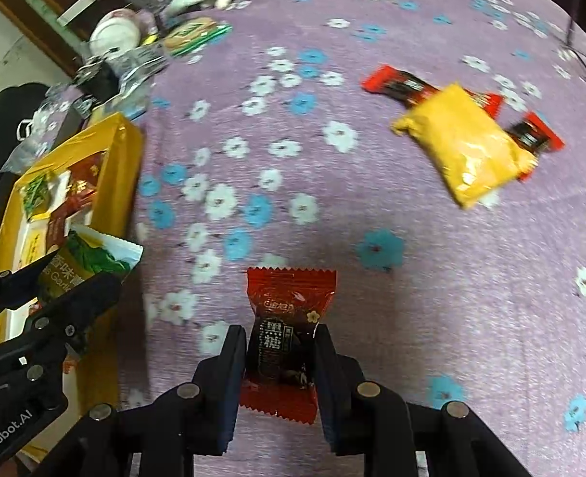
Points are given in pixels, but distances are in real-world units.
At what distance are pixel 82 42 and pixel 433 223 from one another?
1.81 m

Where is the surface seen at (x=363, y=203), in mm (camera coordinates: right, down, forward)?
(43, -21, 175)

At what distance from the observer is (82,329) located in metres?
0.10

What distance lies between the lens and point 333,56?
23.4 centimetres

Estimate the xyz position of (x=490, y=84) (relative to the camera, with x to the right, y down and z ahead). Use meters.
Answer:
(0.169, -0.133, 0.185)

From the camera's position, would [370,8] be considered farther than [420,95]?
Yes

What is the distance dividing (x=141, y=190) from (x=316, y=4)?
0.31 meters

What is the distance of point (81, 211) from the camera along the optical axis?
228 mm

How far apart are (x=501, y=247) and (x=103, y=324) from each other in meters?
0.26

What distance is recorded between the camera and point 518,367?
0.12 meters

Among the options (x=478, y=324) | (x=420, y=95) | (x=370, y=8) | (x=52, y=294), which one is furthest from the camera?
(x=370, y=8)

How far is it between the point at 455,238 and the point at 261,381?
0.13m

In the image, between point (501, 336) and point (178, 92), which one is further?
point (178, 92)

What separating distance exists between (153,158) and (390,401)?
0.23m

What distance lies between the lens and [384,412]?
0.213ft

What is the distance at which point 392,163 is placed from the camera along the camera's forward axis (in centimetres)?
18.0

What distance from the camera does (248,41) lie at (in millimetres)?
279

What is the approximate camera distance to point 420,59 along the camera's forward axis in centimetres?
21.1

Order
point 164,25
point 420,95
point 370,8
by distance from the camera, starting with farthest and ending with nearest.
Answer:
point 164,25 > point 370,8 > point 420,95

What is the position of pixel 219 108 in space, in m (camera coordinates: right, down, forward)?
(-0.064, -0.116, 0.239)

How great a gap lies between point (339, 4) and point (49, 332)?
407 millimetres

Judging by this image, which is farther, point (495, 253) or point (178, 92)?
point (178, 92)

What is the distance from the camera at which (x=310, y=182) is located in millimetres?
189
